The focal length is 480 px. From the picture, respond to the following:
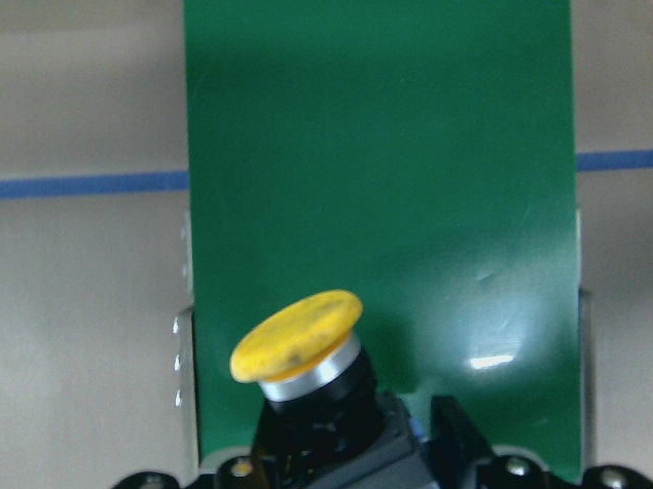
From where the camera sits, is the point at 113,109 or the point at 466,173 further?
the point at 113,109

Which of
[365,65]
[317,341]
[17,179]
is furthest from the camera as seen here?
[17,179]

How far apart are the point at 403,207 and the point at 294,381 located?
8.1cm

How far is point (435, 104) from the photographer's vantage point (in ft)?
0.594

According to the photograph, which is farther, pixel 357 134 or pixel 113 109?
pixel 113 109

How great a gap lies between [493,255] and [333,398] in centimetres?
8.8

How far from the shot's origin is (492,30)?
0.181 meters

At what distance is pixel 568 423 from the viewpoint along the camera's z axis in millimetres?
185

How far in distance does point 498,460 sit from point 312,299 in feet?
0.218

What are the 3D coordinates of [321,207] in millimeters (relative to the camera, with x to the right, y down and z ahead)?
(-2, -14, 181)

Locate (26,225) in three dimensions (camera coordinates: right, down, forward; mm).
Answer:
(-159, -10, 252)

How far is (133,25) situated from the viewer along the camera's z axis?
0.251 m

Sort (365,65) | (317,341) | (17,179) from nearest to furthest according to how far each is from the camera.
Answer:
1. (317,341)
2. (365,65)
3. (17,179)

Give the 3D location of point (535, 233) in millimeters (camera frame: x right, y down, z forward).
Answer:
(80, -4, 183)

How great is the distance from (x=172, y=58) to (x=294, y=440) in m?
0.207

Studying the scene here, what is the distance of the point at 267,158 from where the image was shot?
0.591 feet

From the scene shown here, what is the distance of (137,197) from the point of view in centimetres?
25.3

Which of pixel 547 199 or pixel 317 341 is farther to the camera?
pixel 547 199

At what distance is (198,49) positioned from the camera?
17.8 centimetres

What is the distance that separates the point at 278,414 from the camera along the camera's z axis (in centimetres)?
13.7

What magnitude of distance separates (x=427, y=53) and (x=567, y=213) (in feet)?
0.267

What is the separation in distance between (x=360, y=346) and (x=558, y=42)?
0.139 meters

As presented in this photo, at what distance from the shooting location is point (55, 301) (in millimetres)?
253
